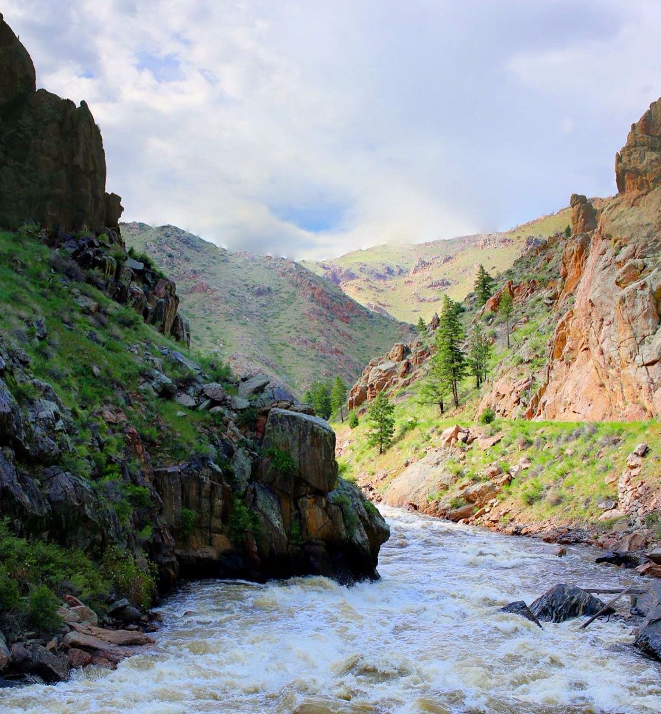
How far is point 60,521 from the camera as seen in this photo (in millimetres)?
14250

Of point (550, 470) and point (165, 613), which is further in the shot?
point (550, 470)

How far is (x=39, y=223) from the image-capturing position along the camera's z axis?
28.4m

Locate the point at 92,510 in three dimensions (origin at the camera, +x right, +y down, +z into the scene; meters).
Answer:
(-5.94, 3.80, 15.04)

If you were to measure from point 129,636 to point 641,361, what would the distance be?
36.0 meters

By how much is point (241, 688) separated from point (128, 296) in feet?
70.3

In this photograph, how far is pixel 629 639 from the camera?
15874 millimetres

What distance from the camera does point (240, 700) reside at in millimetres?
11143

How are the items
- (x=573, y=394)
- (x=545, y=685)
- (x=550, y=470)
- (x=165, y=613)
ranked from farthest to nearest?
1. (x=573, y=394)
2. (x=550, y=470)
3. (x=165, y=613)
4. (x=545, y=685)

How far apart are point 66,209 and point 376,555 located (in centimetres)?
2211

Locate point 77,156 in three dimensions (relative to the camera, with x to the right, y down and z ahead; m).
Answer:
(-12.80, -10.15, 29.65)

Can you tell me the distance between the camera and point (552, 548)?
2955 cm

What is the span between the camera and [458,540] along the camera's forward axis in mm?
32203

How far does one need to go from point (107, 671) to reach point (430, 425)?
48.3m

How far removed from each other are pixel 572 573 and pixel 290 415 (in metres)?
12.2

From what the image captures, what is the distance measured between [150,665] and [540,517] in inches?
1111

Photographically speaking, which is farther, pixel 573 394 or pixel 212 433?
pixel 573 394

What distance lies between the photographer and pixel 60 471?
14.8 metres

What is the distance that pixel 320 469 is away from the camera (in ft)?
71.4

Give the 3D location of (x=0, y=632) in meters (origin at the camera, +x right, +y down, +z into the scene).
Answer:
(-5.90, 4.91, 10.81)

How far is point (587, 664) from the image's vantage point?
13.9 m

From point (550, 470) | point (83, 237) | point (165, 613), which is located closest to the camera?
point (165, 613)
